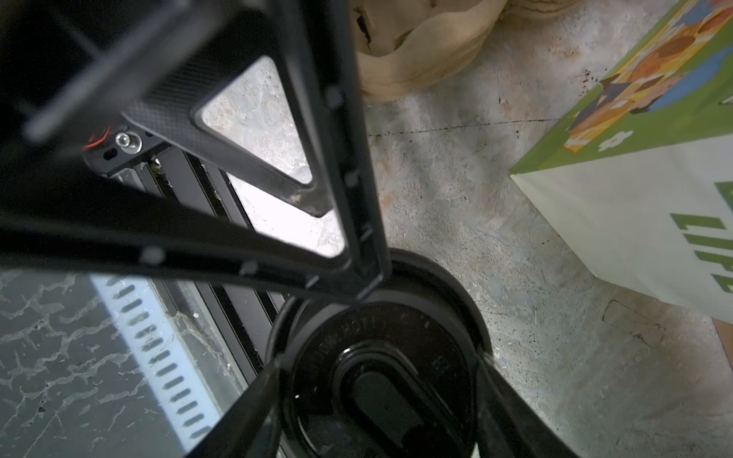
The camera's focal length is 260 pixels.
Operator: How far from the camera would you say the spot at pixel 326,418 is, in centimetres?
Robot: roughly 8.5 cm
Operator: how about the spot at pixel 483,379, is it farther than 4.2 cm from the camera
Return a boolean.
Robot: true
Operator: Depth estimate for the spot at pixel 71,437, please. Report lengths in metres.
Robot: roughly 0.207 m
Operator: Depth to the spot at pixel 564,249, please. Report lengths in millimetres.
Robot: roughly 210 mm
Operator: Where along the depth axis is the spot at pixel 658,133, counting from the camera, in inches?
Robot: roughly 4.0 in
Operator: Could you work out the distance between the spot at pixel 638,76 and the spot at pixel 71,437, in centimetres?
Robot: roughly 47.7 cm
